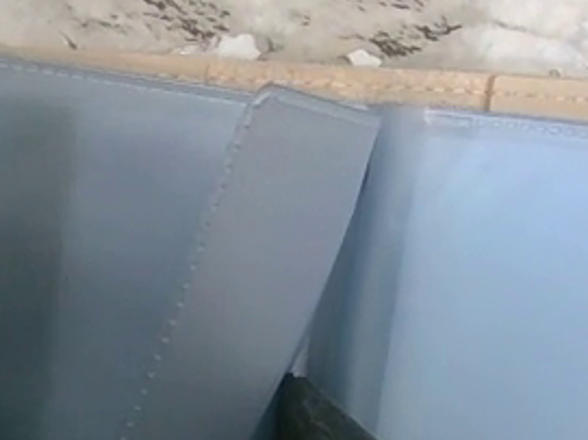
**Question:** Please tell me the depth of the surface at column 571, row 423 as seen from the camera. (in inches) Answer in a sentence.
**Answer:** The camera is 6.0 inches from the surface at column 571, row 423.

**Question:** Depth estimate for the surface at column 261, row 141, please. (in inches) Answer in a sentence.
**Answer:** The depth is 5.3 inches.

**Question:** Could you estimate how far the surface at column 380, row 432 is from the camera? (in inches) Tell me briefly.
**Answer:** Roughly 5.9 inches from the viewpoint.

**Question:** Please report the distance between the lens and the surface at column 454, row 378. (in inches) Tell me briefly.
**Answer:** Looks like 5.9 inches.

